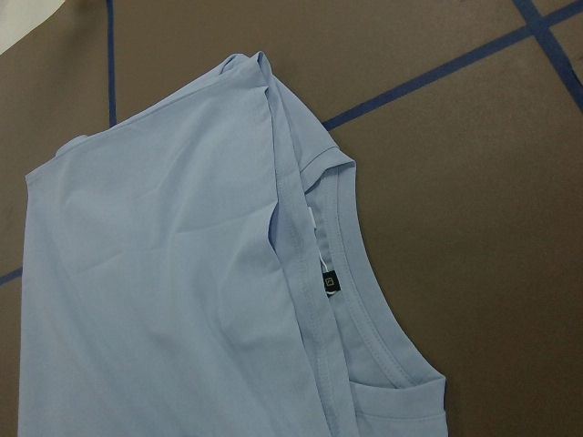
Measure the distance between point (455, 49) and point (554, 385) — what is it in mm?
233

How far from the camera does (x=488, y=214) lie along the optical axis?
267 millimetres

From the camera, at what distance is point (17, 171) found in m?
0.533

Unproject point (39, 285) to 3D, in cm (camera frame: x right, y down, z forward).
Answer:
(-26.3, 7.1, 43.7)

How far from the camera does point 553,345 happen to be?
231 millimetres

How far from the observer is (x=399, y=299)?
0.276m

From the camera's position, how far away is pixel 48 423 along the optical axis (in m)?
0.373

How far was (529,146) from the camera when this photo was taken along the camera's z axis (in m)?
0.268

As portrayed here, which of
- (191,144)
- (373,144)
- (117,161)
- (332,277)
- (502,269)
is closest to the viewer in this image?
(502,269)

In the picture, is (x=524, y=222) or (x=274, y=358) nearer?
(x=524, y=222)

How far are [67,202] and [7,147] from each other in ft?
0.611

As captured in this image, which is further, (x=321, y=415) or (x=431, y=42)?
(x=431, y=42)

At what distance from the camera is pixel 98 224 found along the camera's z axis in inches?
16.88

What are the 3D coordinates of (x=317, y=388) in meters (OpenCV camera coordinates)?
(0.016, 0.114, 0.279)

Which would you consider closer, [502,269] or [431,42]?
[502,269]

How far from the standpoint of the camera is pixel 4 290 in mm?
467

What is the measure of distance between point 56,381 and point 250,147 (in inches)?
10.95

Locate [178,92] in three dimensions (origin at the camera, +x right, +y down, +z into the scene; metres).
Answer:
(-0.119, -0.130, 0.438)

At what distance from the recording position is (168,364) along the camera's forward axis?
33.7 centimetres

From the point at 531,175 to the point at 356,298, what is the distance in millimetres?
135

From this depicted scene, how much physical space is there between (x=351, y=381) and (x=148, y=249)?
21.8cm

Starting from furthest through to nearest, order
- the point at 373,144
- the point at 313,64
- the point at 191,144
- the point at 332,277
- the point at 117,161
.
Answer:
the point at 117,161, the point at 191,144, the point at 313,64, the point at 373,144, the point at 332,277

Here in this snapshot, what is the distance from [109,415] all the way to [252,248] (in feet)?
0.600
